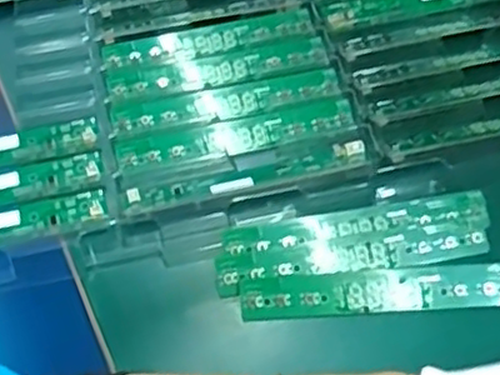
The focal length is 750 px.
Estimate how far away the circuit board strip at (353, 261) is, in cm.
49.4
